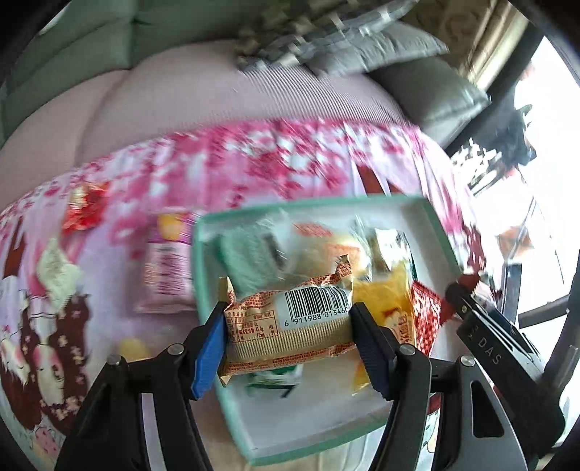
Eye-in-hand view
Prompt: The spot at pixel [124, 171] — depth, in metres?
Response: About 0.220 m from the camera.

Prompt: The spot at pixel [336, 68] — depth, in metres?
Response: About 0.345 m from the camera.

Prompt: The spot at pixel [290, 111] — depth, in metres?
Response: About 0.314 m from the camera.

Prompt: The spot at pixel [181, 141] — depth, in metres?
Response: About 0.253 m from the camera.

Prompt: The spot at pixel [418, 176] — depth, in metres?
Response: About 0.304 m from the camera.

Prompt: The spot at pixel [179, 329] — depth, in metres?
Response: About 0.171 m from the camera.

